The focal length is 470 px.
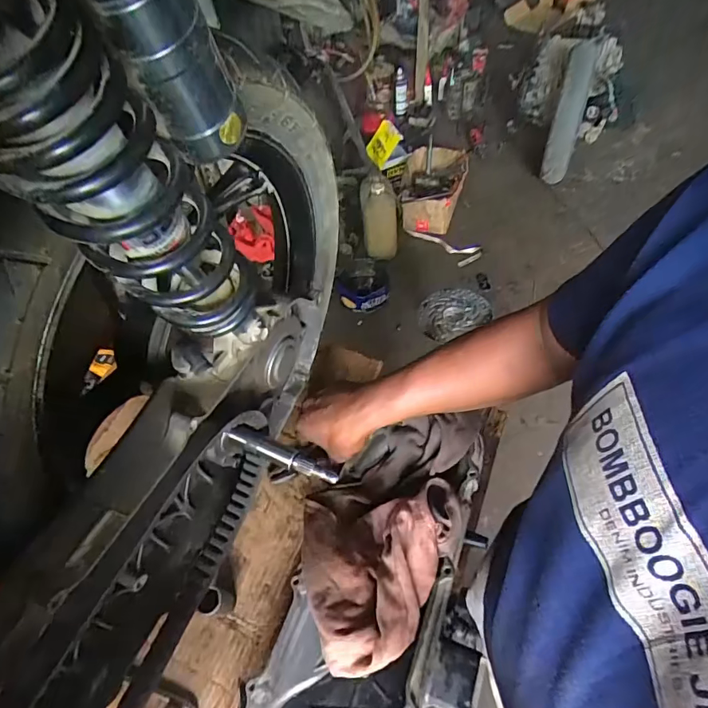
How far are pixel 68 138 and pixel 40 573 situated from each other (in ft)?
0.760

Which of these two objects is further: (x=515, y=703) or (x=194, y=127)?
(x=515, y=703)

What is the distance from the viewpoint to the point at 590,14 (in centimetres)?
199.7

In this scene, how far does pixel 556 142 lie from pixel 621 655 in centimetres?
188.7

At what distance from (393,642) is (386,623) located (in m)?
0.018

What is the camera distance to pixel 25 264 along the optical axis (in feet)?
0.747

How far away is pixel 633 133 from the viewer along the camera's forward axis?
2.118m

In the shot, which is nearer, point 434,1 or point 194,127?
point 194,127

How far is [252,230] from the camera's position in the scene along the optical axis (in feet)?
5.789

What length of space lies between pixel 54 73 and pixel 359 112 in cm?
206.1

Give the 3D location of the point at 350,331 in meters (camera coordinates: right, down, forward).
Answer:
(-0.013, -0.082, 1.696)

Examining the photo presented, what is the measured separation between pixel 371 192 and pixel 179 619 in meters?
1.489

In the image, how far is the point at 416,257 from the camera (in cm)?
175.1

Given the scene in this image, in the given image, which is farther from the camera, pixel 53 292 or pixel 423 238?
pixel 423 238

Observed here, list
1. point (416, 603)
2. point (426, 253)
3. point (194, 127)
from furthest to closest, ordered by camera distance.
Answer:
1. point (426, 253)
2. point (416, 603)
3. point (194, 127)

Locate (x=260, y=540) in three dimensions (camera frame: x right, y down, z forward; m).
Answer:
(-0.117, 0.234, 0.587)

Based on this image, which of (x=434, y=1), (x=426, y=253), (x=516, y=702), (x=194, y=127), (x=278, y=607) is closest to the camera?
(x=194, y=127)

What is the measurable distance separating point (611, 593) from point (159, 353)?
34.5 centimetres

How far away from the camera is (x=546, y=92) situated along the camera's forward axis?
72.21 inches

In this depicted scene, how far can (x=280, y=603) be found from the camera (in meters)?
0.551

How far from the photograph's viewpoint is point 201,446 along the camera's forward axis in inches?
12.43

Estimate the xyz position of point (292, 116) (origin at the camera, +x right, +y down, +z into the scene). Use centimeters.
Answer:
(-5.3, -20.2, 39.9)

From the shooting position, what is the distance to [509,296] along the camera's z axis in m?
1.675
